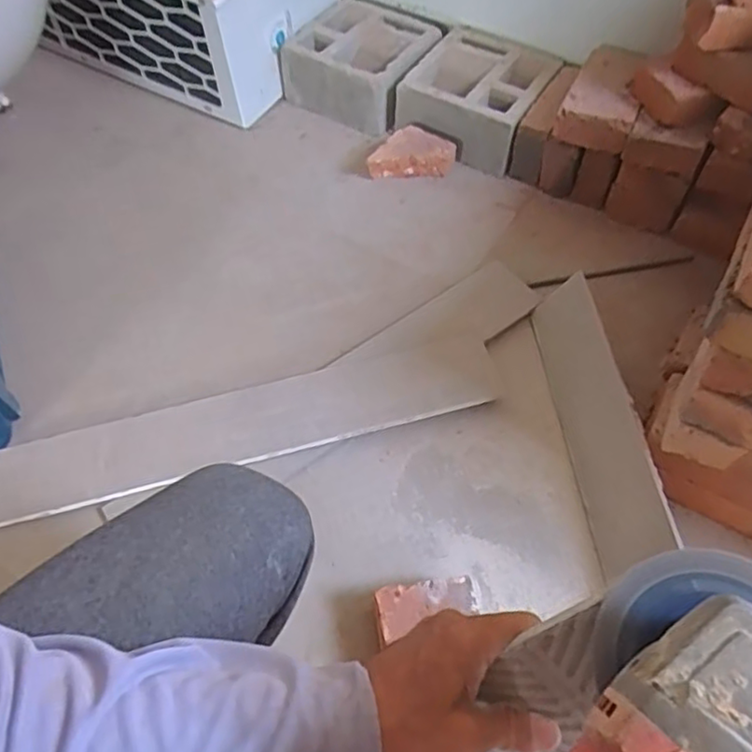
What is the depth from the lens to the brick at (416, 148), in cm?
105.1
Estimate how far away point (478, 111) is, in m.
1.04
